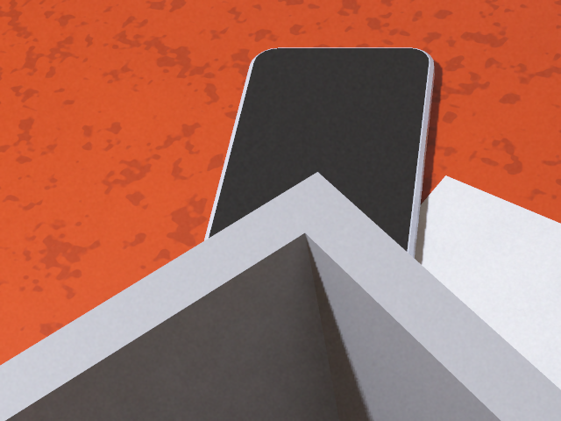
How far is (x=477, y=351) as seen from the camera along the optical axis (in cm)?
20.1

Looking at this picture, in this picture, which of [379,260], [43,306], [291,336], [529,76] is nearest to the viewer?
[379,260]

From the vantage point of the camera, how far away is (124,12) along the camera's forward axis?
1.836ft

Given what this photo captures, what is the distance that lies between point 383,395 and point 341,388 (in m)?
0.022

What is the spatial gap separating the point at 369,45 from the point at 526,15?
0.068 m

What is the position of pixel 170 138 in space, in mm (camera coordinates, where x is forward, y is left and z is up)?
(498, 45, 29)

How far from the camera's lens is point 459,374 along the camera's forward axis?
0.650 ft

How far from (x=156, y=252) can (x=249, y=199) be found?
40 mm

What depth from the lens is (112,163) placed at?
49.3cm

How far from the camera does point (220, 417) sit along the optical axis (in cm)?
24.1

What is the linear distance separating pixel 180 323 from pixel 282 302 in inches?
0.92

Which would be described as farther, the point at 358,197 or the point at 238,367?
the point at 358,197

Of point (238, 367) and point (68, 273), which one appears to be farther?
point (68, 273)

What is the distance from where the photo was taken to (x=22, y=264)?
0.462 metres

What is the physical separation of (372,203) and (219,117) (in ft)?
0.292

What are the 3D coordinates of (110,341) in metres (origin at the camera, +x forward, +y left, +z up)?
(0.213, 0.030, -0.023)

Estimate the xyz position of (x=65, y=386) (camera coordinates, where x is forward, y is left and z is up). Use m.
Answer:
(0.208, 0.037, -0.030)

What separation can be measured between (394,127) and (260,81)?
0.206 ft

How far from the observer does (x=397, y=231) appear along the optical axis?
436 millimetres

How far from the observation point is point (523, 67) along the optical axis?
0.498 meters

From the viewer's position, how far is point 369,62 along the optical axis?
50.0 cm

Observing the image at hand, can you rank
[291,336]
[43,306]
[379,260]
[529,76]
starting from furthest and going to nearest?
[529,76] > [43,306] > [291,336] > [379,260]
